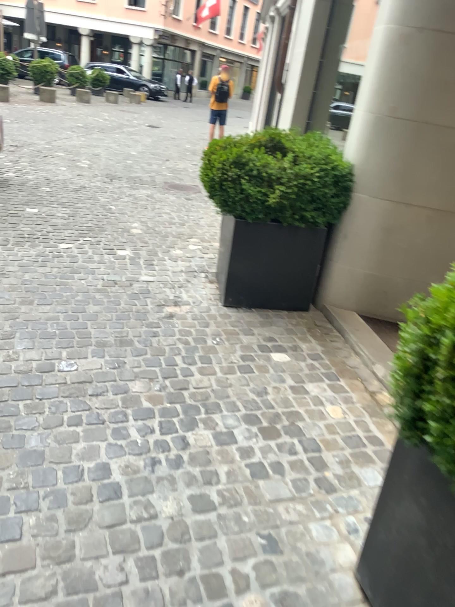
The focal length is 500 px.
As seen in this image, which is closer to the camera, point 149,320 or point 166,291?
point 149,320

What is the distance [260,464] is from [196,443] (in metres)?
0.27

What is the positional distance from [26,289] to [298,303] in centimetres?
178

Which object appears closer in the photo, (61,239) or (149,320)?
(149,320)

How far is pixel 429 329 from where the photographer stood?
1051mm

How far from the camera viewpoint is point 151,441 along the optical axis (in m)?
2.01

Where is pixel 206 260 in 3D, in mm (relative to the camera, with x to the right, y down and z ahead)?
(-168, -295, 4102)

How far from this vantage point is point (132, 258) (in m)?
3.94

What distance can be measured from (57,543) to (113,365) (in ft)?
3.46

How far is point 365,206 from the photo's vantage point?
3.14m

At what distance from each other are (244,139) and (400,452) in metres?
2.34

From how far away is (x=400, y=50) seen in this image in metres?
2.84

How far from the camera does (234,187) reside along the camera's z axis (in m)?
3.04

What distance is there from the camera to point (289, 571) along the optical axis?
4.99ft

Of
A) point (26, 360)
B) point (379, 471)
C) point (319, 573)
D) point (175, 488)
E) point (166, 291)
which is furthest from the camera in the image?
point (166, 291)

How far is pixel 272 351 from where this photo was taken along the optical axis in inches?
113

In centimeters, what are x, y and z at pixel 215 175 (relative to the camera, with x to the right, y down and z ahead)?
(-7, -75, 310)

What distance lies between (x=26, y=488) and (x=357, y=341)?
2011mm

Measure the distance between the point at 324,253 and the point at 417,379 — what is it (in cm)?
235

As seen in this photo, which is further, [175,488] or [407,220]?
[407,220]

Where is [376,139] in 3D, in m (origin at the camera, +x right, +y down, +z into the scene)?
(0.90, -0.94, 3.01)

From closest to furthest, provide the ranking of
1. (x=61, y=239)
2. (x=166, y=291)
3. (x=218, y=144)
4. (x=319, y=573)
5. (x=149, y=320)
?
(x=319, y=573), (x=149, y=320), (x=218, y=144), (x=166, y=291), (x=61, y=239)

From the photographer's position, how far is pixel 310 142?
3.17m
